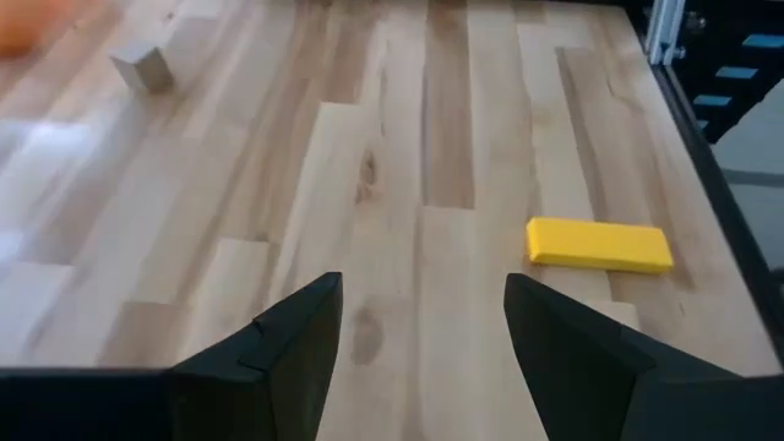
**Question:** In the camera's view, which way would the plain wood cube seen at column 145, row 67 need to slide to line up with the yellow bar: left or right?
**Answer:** right

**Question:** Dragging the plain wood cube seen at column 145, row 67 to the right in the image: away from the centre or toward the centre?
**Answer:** toward the centre

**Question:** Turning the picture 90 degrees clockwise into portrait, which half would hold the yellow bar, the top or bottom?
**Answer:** bottom

